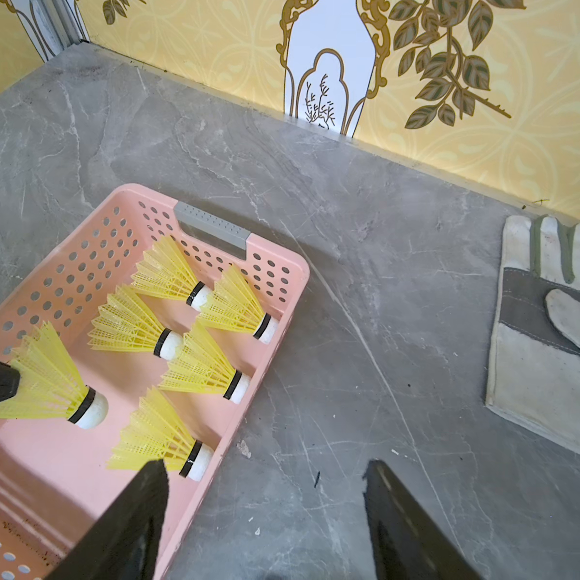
1. How far would my fingertips travel in a straight line to get to the yellow-green shuttlecock at x=52, y=393, in centimetres? Answer in a sentence.
I'd put it at 17.3 cm.
